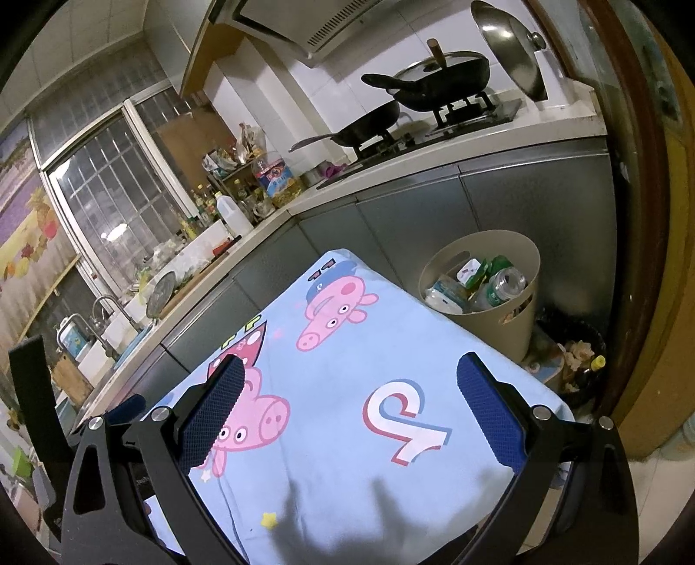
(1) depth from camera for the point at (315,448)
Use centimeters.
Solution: 27.7 centimeters
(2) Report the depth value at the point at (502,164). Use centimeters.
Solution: 45.7 centimeters
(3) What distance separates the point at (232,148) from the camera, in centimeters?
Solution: 128.9 centimeters
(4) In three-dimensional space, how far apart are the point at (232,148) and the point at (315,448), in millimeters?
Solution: 1538 millimeters
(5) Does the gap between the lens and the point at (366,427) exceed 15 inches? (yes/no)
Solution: no
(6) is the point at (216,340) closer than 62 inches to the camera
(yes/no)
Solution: yes
